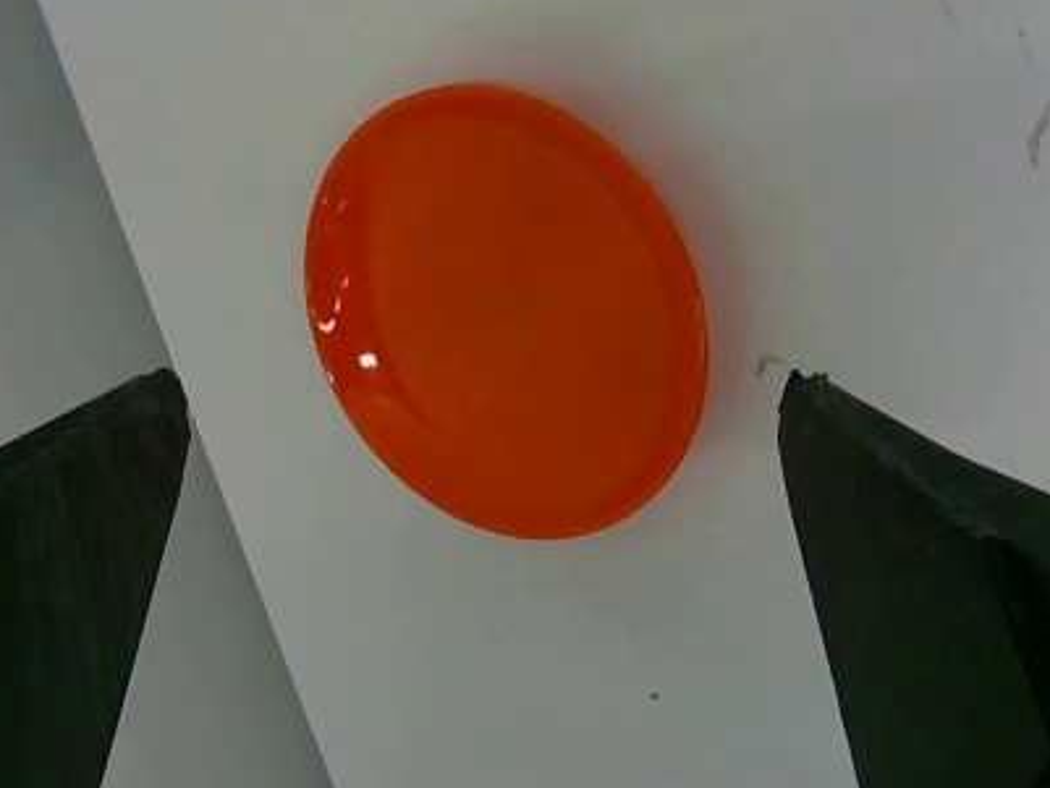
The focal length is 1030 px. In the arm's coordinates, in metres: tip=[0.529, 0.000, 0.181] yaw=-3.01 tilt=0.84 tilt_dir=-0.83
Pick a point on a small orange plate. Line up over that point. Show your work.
Small orange plate: at (501, 278)
Going straight down, the gripper lands at: (812, 227)
Offset right in the image ~ -0.097 m
Offset up in the image ~ -0.023 m
Image right, in the arm's axes = (cos(yaw), sin(yaw)) = (cos(-3.01), sin(-3.01)) = (-0.991, -0.131)
Image up, in the arm's axes = (-sin(yaw), cos(yaw)) = (0.131, -0.991)
Move = offset right * image right + offset up * image up = -0.097 * (-0.991, -0.131) + (-0.023) * (0.131, -0.991) = (0.093, 0.036) m
Target = tip + move = (0.529, 0.000) + (0.093, 0.036) = (0.622, 0.036) m
Distance to move = sqrt(0.093**2 + 0.036**2) = 0.100 m
Already lined up (within 0.02 m)? 0.100 >= 0.02, so no
